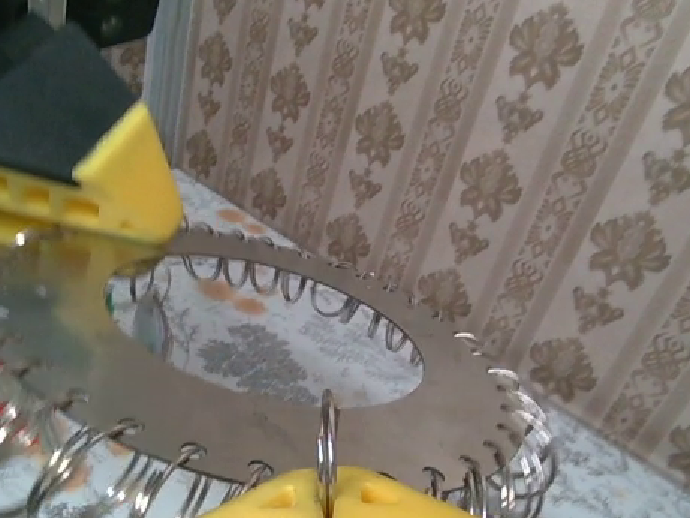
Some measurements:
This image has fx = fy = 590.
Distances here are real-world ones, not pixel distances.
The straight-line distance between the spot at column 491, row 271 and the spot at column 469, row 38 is 23.3 cm.
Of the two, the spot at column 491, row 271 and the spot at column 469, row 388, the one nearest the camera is the spot at column 469, row 388.
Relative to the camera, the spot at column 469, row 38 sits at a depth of 57.8 cm.
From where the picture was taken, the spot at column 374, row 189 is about 68.2 cm away.
